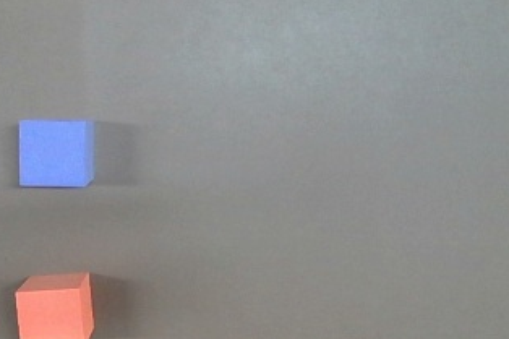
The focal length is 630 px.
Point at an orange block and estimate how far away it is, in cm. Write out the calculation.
Pixel: (52, 304)
Edges: (18, 314), (91, 310)
Size in pixels = √((91 - 18)² + (314 - 310)²) = 73 px
Real size ≈ 7.0 cm
Depth = focal length × real size / size in pixels = 630 × 7.0 / 73 = 60.4 cm
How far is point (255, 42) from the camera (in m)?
0.610
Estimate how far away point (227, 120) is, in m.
0.622
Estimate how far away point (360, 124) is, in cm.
62.0
